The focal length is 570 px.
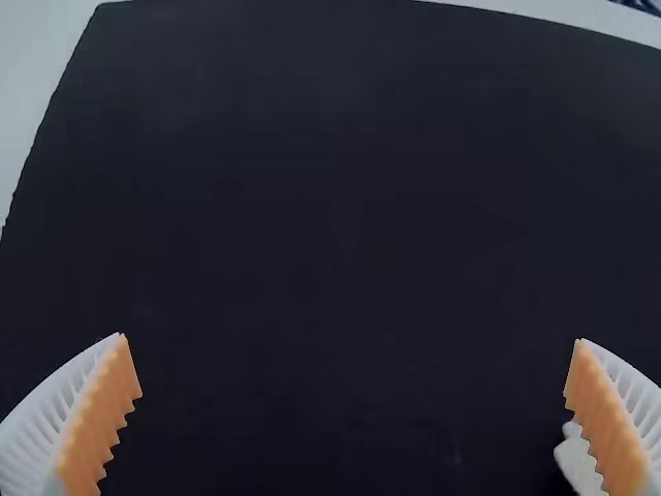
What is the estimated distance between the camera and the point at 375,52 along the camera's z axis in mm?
579

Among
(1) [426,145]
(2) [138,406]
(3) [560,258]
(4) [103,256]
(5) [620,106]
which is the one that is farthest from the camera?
(5) [620,106]

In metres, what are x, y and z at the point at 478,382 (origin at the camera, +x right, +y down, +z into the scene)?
(0.073, 0.074, 0.325)

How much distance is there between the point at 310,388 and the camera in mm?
308

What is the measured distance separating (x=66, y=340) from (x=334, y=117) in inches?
11.60

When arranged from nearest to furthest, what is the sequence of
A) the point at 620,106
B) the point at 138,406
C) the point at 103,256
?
the point at 138,406 → the point at 103,256 → the point at 620,106

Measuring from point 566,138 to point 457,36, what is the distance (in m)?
0.213

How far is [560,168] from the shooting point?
48.7 centimetres

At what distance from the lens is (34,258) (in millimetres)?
333

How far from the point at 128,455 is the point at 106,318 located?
91 mm

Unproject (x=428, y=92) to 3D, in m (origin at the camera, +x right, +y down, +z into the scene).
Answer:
(0.070, -0.162, 0.535)

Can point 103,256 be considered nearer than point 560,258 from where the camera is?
Yes

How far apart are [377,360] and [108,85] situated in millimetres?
369

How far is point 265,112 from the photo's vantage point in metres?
0.472

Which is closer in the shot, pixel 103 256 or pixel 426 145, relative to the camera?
pixel 103 256

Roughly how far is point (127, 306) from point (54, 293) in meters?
0.055

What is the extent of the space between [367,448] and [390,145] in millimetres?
264

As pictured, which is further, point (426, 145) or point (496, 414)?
point (426, 145)

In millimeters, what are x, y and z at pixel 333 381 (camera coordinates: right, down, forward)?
(-13, 69, 313)

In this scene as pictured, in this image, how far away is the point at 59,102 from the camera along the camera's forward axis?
0.452 metres

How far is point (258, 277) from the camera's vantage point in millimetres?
354

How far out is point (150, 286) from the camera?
335mm

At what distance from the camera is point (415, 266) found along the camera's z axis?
1.246ft
